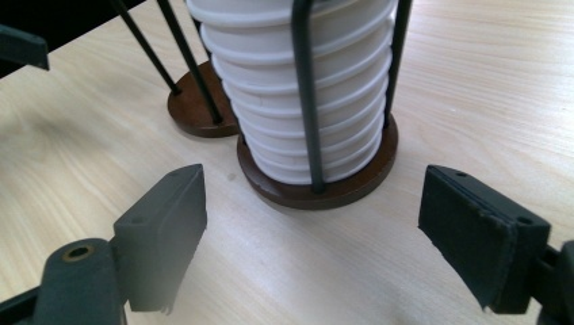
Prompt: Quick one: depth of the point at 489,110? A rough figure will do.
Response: 0.20 meters

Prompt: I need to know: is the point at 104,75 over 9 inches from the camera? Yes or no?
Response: yes

